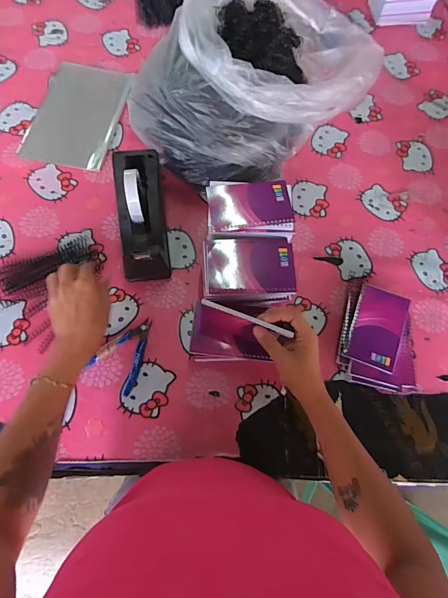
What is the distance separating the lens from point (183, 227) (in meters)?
0.673

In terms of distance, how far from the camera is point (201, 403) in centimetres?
57.5

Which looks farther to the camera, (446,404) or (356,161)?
(356,161)

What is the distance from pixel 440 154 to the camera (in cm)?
77.2

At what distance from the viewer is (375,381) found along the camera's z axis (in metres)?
0.579

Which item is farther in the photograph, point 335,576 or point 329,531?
point 329,531

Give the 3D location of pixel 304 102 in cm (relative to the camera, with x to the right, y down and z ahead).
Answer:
(12.8, -31.2, 57.1)

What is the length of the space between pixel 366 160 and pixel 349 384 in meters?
0.464

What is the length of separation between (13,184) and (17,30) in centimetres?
42.6

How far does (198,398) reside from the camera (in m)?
0.576

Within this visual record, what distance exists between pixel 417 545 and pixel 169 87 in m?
0.690

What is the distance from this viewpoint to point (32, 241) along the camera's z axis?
0.647 metres

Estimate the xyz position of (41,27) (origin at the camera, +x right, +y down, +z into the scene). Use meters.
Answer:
(-0.420, -0.625, 0.829)

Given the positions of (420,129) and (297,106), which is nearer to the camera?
(297,106)

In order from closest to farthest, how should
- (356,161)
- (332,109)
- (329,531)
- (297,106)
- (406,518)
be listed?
(329,531)
(406,518)
(297,106)
(332,109)
(356,161)

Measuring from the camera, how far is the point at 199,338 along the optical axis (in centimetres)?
56.5

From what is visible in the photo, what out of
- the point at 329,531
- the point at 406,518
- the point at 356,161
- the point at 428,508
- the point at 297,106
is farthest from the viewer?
the point at 428,508

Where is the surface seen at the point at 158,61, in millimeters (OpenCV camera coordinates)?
(-107, -387, 587)

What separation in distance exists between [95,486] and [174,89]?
139.6cm

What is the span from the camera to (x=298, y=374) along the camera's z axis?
0.483 m

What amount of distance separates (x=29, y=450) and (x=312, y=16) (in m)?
0.815

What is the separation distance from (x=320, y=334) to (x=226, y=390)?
0.190 m

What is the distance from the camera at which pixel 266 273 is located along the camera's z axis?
54.7cm
